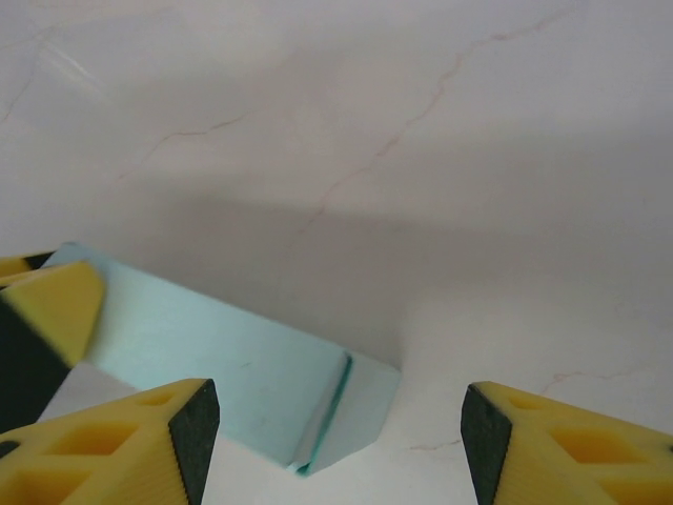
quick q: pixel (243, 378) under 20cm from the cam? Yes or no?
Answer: yes
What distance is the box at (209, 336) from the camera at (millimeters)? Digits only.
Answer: 149
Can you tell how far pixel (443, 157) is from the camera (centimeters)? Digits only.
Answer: 25.5
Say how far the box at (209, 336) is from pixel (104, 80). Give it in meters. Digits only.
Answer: 0.345
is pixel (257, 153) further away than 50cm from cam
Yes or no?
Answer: no
